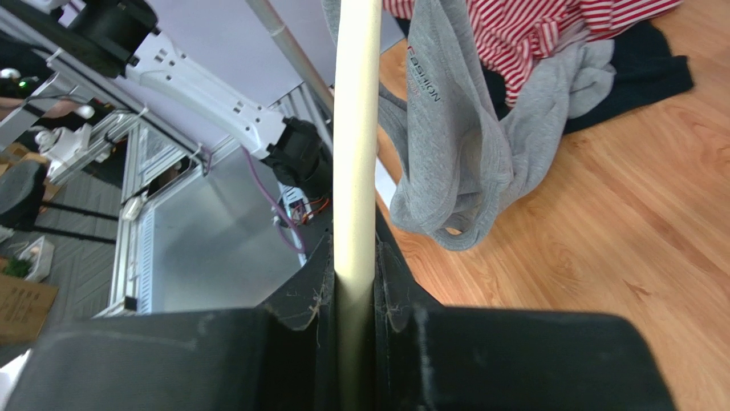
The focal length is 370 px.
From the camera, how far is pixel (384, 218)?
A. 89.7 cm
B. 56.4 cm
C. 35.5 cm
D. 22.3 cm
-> B
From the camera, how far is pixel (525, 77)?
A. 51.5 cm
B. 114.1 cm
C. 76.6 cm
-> A
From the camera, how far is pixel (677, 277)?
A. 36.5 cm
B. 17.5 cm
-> A
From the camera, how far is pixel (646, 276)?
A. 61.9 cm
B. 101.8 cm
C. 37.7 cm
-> C
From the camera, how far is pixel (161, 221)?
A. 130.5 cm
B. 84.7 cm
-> B
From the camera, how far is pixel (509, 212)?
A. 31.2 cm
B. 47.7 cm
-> B
